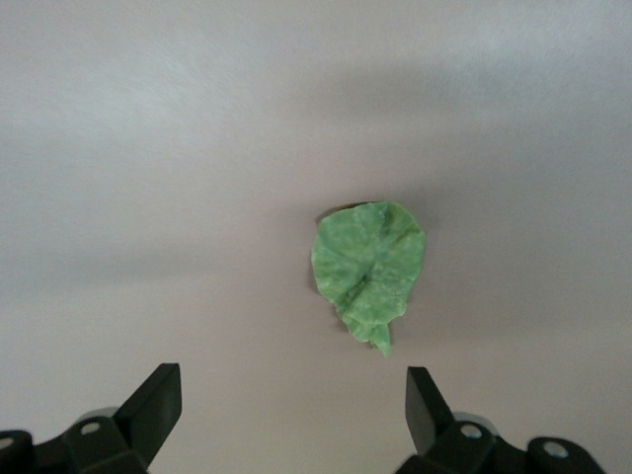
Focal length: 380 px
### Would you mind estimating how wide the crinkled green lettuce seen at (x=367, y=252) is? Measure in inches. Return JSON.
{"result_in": 3.9}

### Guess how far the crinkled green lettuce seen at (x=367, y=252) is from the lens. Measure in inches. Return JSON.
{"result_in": 13.4}

